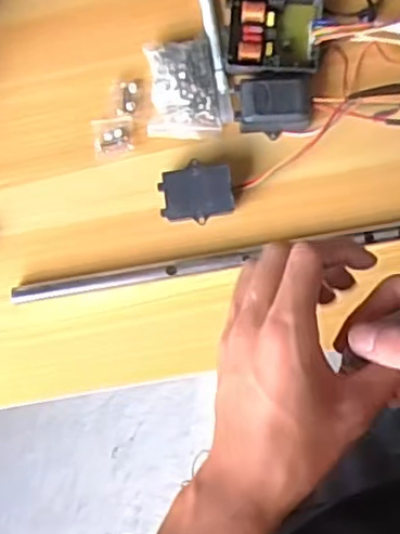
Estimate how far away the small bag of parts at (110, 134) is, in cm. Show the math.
Endpoints: (93, 136), (132, 136)
Real size ≈ 3.8 cm
Size in the image = 132 − 93 = 39 px
Focal length ≈ 700 px
Depth = focal length × real size / size in the image = 700 × 3.8 / 39 = 68.2 cm
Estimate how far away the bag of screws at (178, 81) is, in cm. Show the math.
Endpoints: (182, 40), (182, 140)
Real size ≈ 9.3 cm
Size in the image = 140 − 40 = 100 px
Depth = focal length × real size / size in the image = 700 × 9.3 / 100 = 65.1 cm
